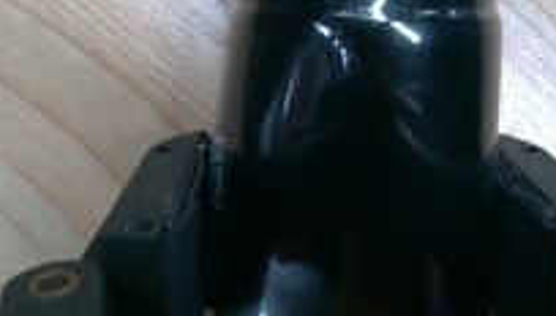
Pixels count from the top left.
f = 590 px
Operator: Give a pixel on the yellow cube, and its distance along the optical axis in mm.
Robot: can't see any yellow cube
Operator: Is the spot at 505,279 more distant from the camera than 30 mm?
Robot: yes
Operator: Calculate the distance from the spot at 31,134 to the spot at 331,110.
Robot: roughly 64 mm
